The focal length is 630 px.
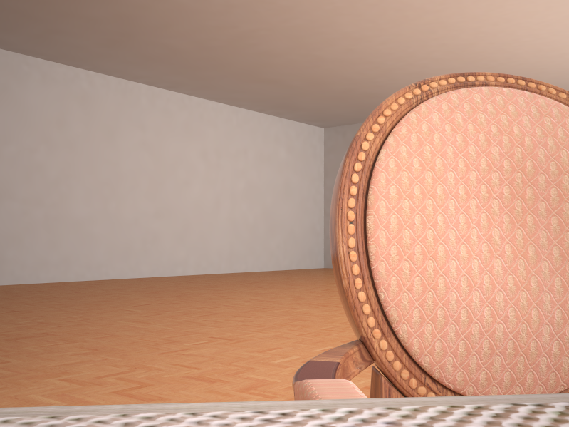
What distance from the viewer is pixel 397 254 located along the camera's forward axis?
659 millimetres

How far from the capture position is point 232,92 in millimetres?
13896

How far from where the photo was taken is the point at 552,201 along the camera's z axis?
0.70 meters

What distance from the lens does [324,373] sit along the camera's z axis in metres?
0.57

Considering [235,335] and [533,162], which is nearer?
[533,162]

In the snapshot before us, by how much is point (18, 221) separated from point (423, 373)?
11.3 metres

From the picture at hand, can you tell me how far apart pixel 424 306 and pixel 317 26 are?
31.3 feet

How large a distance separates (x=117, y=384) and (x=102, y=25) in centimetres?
769

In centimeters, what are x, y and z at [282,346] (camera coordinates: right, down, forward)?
(-1, 93, 439)

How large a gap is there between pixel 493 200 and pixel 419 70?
39.4 ft

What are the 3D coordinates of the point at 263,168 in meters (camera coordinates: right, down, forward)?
(-0.54, -1.13, 16.08)

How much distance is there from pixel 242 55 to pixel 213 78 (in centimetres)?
163

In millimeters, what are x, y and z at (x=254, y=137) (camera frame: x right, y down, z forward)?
(-747, -1896, 15862)

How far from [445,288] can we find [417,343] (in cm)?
7

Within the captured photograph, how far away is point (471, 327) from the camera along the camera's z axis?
2.18 ft

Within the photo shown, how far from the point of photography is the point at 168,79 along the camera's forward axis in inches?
504

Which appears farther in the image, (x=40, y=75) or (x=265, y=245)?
(x=265, y=245)

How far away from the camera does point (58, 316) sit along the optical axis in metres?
6.11

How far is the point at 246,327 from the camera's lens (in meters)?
5.36

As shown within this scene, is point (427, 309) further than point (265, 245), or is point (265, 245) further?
point (265, 245)

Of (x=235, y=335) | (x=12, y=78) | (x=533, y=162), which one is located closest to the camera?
(x=533, y=162)

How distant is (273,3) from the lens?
8.79 m

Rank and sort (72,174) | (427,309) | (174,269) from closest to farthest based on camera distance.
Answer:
1. (427,309)
2. (72,174)
3. (174,269)
